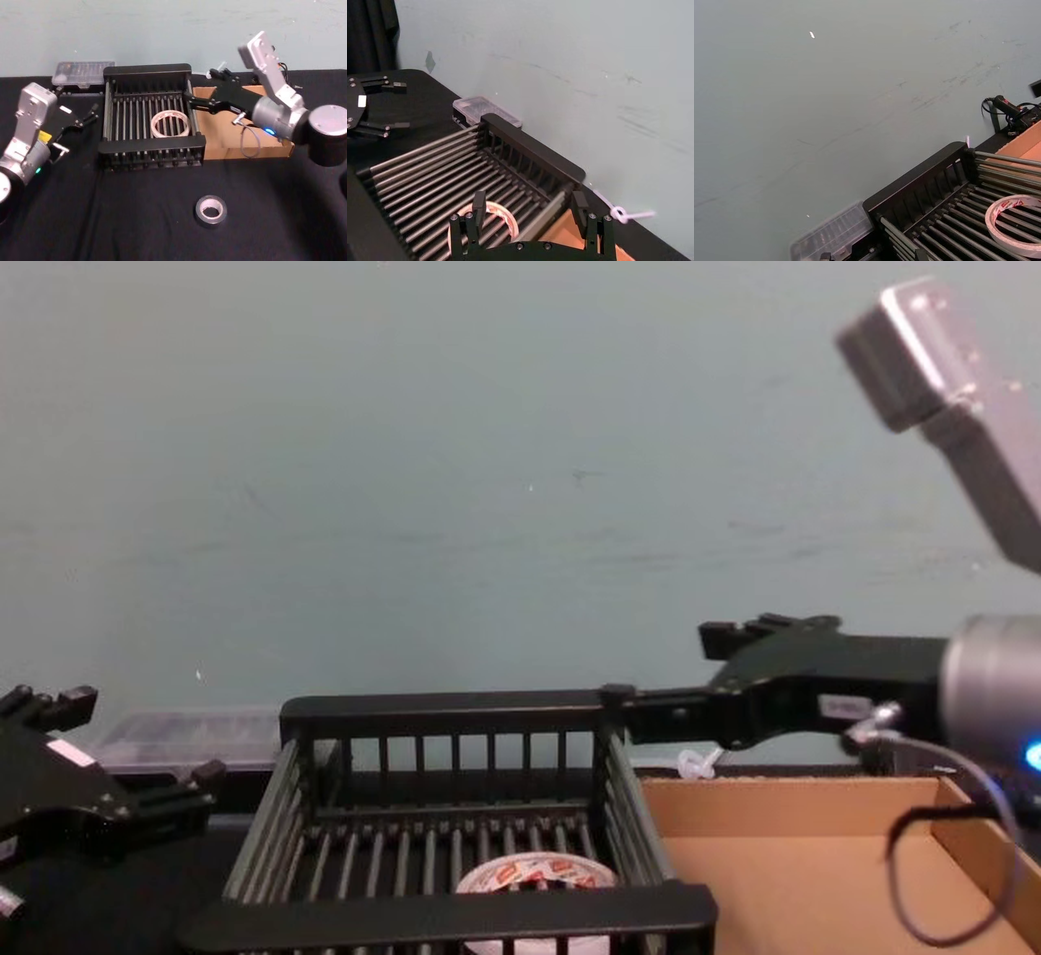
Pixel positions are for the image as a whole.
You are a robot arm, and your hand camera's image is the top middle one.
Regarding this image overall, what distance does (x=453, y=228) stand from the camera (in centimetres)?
14.5

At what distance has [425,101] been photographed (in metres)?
0.604

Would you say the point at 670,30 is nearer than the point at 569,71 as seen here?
Yes

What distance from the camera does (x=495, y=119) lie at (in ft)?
1.337

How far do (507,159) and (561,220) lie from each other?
0.155 metres

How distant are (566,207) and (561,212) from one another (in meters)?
0.011

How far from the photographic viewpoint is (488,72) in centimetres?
54.2

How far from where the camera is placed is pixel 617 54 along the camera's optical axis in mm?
311

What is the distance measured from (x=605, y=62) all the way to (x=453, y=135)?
0.271 meters

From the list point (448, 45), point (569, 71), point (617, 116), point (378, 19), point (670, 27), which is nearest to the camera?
point (670, 27)

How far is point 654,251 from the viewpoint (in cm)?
32.6

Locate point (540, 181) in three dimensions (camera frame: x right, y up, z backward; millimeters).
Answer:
(32, -80, -359)

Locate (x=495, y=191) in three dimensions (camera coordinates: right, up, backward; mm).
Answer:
(-45, -97, -357)

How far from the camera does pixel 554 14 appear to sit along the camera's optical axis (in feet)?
1.198

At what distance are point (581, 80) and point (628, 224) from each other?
25.6cm

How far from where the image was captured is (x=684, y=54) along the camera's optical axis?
25.8 cm

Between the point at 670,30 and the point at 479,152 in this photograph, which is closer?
the point at 670,30
